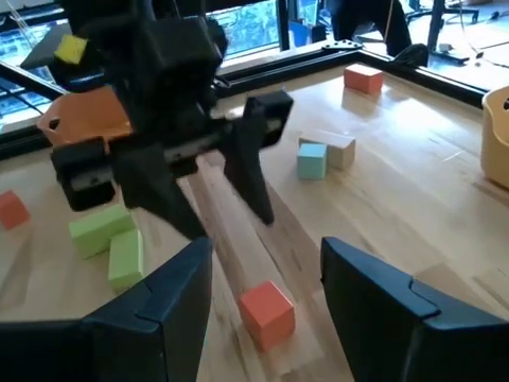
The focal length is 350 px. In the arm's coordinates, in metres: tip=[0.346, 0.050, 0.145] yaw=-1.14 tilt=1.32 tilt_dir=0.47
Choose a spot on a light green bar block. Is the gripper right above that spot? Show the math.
Light green bar block: pixel (126, 260)
Where the gripper would land: below the picture
Offset right in the picture ~ -0.138 m
Offset up in the picture ~ 0.146 m
Picture right, in the arm's axes = (cos(yaw), sin(yaw)) = (cos(-1.14), sin(-1.14)) = (0.418, -0.909)
Picture up, in the arm's axes = (-sin(yaw), cos(yaw)) = (0.909, 0.418)
Move = offset right * picture right + offset up * picture up = -0.138 * (0.418, -0.909) + 0.146 * (0.909, 0.418) = (0.075, 0.186) m
Target = tip + move = (0.346, 0.050) + (0.075, 0.186) = (0.421, 0.236) m
Length of the move = sqrt(0.075**2 + 0.186**2) = 0.201 m
Lined up (within 0.02 m)? 0.201 >= 0.02, so no
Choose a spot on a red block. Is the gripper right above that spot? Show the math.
Red block: pixel (267, 311)
Where the gripper would land: below the picture
Offset right in the picture ~ -0.012 m
Offset up in the picture ~ 0.068 m
Picture right, in the arm's axes = (cos(yaw), sin(yaw)) = (cos(-1.14), sin(-1.14)) = (0.418, -0.909)
Picture up, in the arm's axes = (-sin(yaw), cos(yaw)) = (0.909, 0.418)
Move = offset right * picture right + offset up * picture up = -0.012 * (0.418, -0.909) + 0.068 * (0.909, 0.418) = (0.057, 0.039) m
Target = tip + move = (0.346, 0.050) + (0.057, 0.039) = (0.403, 0.089) m
Length of the move = sqrt(0.057**2 + 0.039**2) = 0.069 m
Lined up (within 0.02 m)? 0.069 >= 0.02, so no
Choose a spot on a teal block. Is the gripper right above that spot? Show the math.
Teal block: pixel (312, 154)
Where the gripper would land: below the picture
Offset right in the picture ~ 0.053 m
Offset up in the picture ~ 0.261 m
Picture right, in the arm's axes = (cos(yaw), sin(yaw)) = (cos(-1.14), sin(-1.14)) = (0.418, -0.909)
Picture up, in the arm's axes = (-sin(yaw), cos(yaw)) = (0.909, 0.418)
Move = offset right * picture right + offset up * picture up = 0.053 * (0.418, -0.909) + 0.261 * (0.909, 0.418) = (0.259, 0.061) m
Target = tip + move = (0.346, 0.050) + (0.259, 0.061) = (0.605, 0.111) m
Length of the move = sqrt(0.259**2 + 0.061**2) = 0.266 m
Lined up (within 0.02 m)? 0.266 >= 0.02, so no
